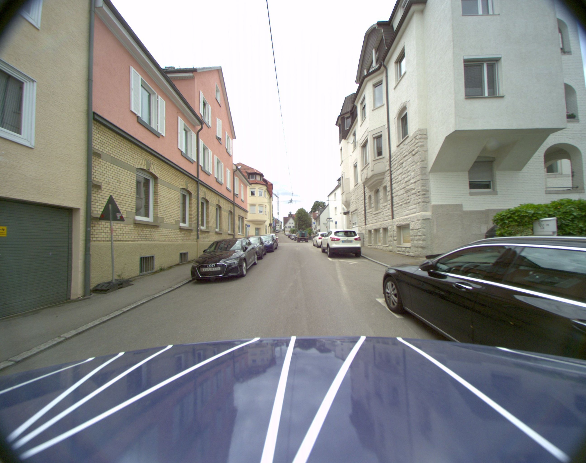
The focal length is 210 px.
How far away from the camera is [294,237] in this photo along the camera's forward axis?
62.2m

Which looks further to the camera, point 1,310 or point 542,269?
point 1,310

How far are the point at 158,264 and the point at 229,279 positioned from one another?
4.02 m

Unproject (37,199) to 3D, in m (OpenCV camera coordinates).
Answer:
(-5.77, -0.77, 4.63)

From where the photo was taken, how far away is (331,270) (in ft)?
26.6

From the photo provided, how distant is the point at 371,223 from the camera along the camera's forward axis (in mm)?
15498

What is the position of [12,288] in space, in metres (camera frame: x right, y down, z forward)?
(-5.92, 1.14, 4.33)

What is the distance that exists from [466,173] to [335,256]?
7.39 meters

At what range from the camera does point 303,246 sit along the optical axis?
847 inches

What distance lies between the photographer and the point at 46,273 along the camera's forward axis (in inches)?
193

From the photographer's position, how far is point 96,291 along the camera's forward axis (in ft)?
18.7

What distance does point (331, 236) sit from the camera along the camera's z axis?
1138 cm

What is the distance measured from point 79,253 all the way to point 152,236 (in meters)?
2.88

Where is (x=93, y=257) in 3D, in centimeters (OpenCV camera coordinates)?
(-566, 67, 582)

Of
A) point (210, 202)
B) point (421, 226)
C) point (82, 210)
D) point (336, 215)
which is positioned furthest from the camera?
point (336, 215)

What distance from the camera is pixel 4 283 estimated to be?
4192 mm

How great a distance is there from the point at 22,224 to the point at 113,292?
245 cm

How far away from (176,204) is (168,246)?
2.16 metres

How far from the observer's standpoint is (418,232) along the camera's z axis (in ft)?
30.8

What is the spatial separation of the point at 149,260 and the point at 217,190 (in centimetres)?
829

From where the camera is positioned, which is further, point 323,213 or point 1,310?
point 323,213

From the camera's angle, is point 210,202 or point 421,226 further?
point 210,202

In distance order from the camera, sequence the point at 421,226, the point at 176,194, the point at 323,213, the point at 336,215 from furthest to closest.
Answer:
the point at 323,213
the point at 336,215
the point at 176,194
the point at 421,226
